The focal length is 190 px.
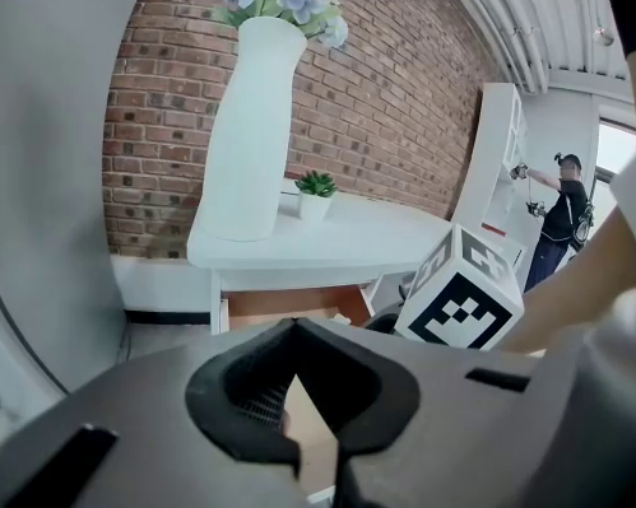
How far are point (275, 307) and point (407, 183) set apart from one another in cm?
110.3

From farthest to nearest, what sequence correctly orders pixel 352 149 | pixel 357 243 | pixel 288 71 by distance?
1. pixel 352 149
2. pixel 357 243
3. pixel 288 71

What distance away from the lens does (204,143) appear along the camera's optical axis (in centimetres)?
53.8

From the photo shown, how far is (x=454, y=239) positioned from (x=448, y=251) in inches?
0.42

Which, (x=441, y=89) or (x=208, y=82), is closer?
(x=208, y=82)

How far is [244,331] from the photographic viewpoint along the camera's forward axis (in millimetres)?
90

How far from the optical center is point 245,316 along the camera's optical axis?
377 mm

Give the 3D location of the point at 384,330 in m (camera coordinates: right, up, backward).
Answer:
(0.074, -0.086, -0.210)

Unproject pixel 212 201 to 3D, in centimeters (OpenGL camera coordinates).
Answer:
(-10.9, 5.3, -17.5)

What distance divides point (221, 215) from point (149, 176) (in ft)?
2.081

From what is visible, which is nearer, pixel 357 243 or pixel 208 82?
pixel 357 243

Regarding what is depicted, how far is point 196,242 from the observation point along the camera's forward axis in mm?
167

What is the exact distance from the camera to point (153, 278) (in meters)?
0.655

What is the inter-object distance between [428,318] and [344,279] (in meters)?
0.230

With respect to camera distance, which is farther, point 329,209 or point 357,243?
point 329,209

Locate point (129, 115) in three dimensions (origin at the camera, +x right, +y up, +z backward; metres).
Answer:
(-0.625, 0.450, -0.357)

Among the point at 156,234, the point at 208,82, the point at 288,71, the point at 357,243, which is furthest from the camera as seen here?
the point at 156,234

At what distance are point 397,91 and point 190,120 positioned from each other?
0.989m

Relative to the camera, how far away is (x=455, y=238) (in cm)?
12.7

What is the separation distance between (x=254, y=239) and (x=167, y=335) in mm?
927

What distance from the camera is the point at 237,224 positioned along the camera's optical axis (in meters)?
0.186

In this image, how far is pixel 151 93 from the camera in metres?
0.358

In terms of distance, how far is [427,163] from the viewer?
1.118 meters
